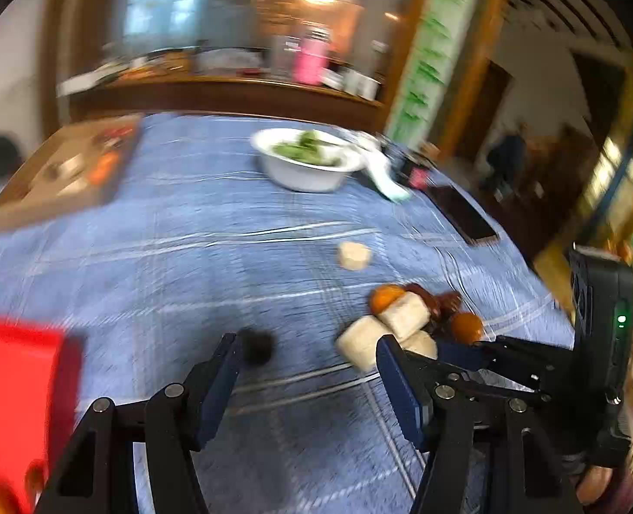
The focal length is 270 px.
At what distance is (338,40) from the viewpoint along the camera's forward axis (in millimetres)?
684

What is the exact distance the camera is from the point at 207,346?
16.6cm

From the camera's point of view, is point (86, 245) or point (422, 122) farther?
point (422, 122)

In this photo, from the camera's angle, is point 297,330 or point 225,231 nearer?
point 297,330

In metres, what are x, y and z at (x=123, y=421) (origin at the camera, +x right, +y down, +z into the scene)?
(-0.057, 0.048, 0.052)

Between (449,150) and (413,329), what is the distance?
858 millimetres

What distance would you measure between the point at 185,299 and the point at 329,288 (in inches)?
4.79

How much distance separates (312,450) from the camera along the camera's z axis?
131 millimetres

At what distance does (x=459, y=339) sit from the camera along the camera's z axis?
0.675 feet

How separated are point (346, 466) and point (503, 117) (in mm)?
4957

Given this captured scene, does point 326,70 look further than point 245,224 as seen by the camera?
Yes

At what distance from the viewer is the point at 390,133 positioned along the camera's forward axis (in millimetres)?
900

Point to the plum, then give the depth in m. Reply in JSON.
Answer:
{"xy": [258, 346], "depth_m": 0.165}

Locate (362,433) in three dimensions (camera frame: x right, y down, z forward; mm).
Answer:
(31, 115, 145)

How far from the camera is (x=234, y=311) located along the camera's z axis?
192 millimetres

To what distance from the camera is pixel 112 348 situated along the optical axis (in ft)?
0.458

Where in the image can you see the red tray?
(14, 385)

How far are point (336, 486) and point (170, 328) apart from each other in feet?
0.512

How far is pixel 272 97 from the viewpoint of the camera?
0.657m
